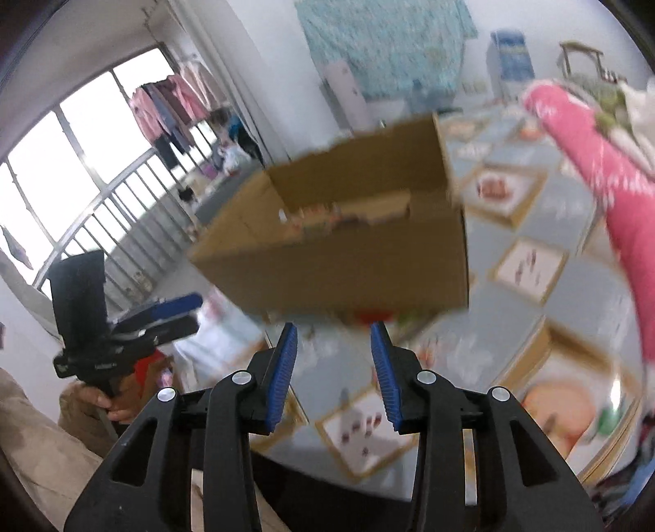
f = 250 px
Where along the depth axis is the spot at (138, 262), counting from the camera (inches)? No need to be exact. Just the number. 61
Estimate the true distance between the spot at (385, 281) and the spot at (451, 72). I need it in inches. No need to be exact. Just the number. 63
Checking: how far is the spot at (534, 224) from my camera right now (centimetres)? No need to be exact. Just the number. 18
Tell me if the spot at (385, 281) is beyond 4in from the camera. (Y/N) Y.
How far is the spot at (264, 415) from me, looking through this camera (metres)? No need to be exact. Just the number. 0.06
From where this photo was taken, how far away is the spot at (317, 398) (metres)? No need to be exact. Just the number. 0.18
